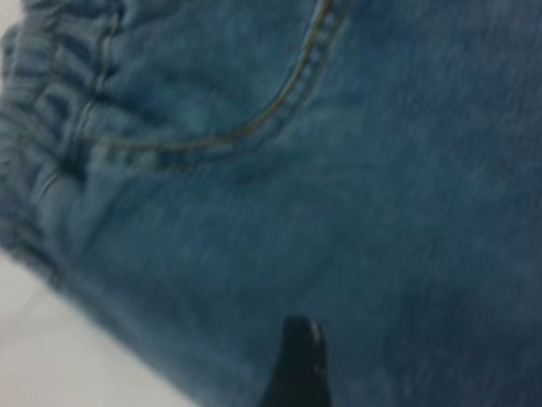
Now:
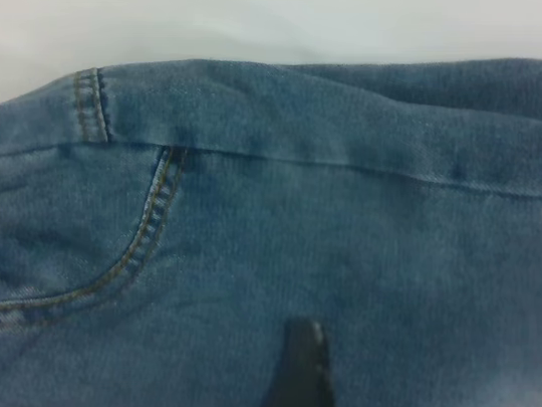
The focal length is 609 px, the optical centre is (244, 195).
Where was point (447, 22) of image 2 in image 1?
out of view
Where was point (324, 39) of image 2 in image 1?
out of view
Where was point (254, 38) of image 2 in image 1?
out of view
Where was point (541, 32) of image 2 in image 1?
out of view
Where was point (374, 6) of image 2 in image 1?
out of view
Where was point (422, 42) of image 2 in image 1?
out of view
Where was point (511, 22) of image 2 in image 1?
out of view
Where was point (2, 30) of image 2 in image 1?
out of view
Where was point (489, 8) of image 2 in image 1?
out of view
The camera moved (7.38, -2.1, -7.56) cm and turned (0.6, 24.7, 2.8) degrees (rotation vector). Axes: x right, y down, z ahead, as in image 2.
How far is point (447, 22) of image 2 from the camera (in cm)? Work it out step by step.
In image 1: out of view, so can't triangulate
Estimated depth ≈ 25.3 cm
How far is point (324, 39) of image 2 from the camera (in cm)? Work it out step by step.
In image 1: out of view, so can't triangulate
Estimated depth ≈ 26.0 cm
